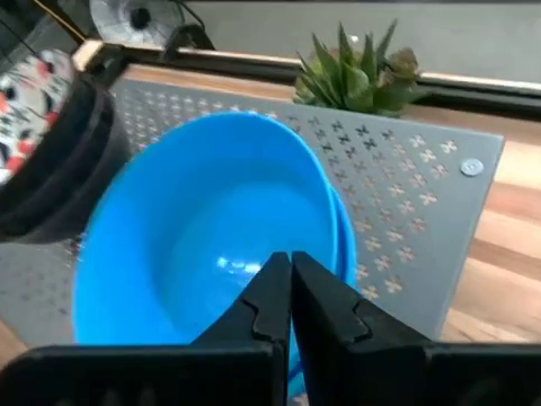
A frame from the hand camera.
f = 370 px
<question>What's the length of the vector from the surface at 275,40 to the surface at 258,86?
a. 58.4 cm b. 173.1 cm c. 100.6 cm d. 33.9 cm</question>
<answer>b</answer>
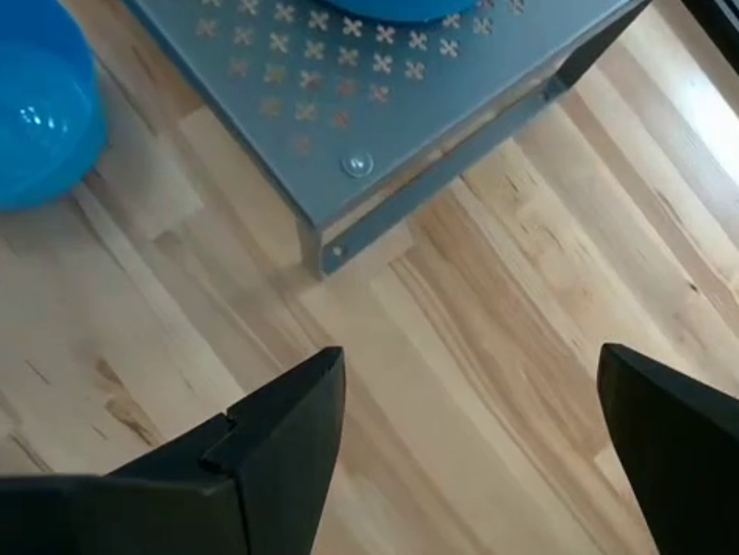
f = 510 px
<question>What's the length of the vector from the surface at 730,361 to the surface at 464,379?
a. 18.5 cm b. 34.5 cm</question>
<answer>a</answer>
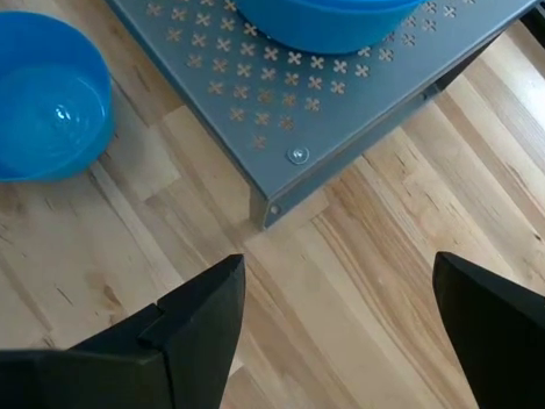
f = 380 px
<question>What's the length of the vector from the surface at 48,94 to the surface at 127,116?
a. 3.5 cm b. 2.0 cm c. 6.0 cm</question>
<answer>c</answer>
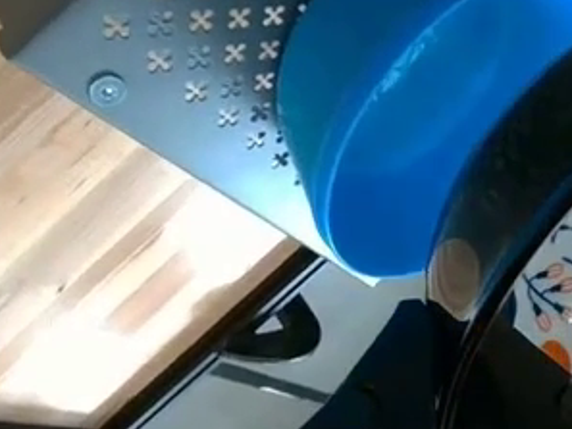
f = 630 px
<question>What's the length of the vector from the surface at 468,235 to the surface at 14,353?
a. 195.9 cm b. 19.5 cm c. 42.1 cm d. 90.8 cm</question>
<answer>c</answer>
